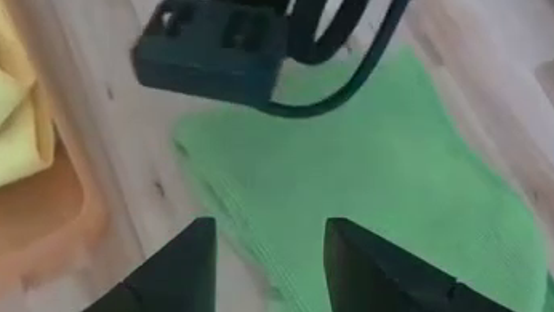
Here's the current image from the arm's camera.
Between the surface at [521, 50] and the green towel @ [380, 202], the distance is 14.1 centimeters.
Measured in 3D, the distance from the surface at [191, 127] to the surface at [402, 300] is 27.9 centimeters.
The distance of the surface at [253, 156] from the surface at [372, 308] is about 25.4 centimeters.
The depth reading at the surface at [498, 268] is 31.8 centimeters.
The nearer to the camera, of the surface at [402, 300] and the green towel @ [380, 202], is the surface at [402, 300].
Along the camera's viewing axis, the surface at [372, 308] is 8.4 centimeters out.
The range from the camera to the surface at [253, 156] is 33.5 centimeters.
